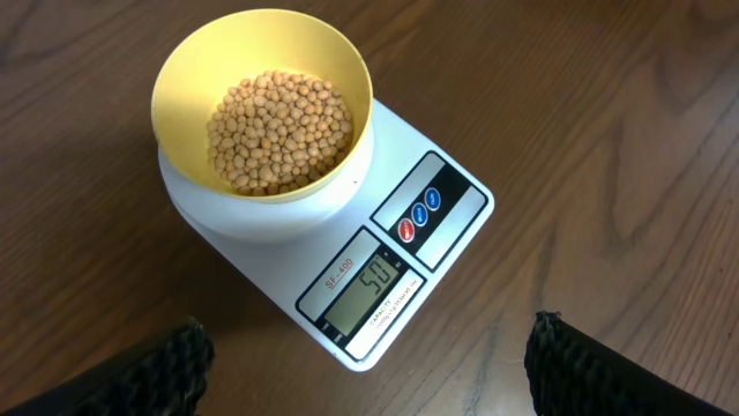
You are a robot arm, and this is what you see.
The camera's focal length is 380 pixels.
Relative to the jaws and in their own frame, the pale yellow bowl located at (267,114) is 6.6 cm to the left, 2.1 cm up and 16.8 cm forward.
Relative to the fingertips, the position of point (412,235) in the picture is higher.
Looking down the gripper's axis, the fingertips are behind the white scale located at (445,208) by 16.1 cm.
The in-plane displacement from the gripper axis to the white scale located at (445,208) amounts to 5.0 cm to the right and 4.1 cm down.
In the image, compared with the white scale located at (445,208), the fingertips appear lower.
